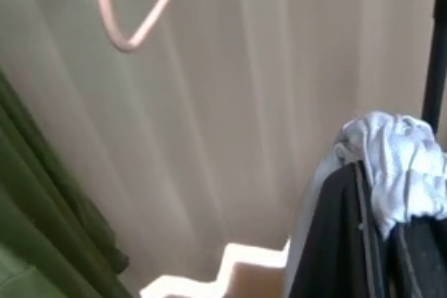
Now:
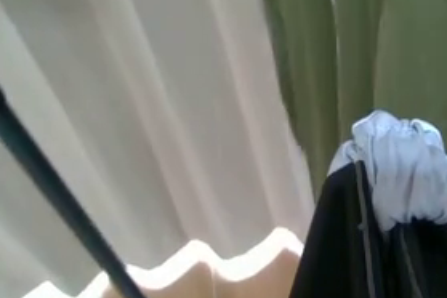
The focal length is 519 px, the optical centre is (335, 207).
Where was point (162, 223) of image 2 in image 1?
out of view
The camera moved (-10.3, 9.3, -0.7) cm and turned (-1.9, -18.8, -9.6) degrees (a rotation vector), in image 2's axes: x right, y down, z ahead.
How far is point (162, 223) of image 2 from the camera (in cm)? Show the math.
Match in image 1: out of view, so can't triangulate
Estimated depth ≈ 101.4 cm
